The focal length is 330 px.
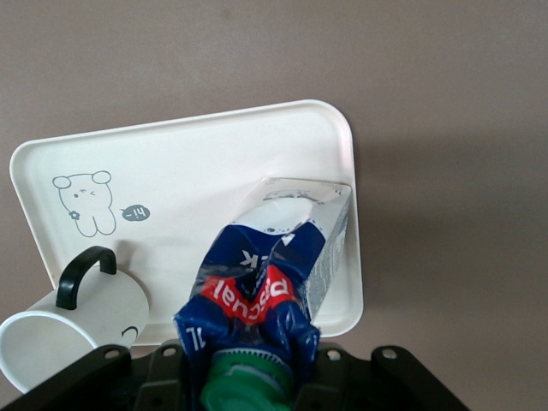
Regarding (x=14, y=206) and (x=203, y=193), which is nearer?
(x=203, y=193)

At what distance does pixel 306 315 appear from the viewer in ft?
0.407

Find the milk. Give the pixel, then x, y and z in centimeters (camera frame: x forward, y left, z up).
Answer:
(266,283), at (12.6, 0.4, -2.9)

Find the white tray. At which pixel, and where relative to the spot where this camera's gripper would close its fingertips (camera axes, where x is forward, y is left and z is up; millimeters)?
[198, 163], offset (124, 57, 97)

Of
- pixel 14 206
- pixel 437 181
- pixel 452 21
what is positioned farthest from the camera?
pixel 14 206

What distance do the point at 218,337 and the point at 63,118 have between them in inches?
10.80

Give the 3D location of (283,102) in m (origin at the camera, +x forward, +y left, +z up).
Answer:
(0.268, -0.006, 0.084)

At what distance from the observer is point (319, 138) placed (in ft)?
0.887

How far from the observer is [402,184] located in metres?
0.278

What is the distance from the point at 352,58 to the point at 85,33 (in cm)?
21.7

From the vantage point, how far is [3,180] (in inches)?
12.35

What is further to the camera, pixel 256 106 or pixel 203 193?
pixel 203 193

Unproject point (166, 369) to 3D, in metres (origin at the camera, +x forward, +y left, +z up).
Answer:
(0.105, 0.035, -0.052)

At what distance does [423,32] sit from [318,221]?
17.3 cm

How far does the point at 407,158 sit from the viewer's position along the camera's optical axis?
272mm

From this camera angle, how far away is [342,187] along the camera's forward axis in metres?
0.272

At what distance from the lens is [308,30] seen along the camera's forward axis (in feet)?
0.822

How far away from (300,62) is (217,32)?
2.69 inches

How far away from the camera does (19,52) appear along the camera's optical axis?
0.913 feet
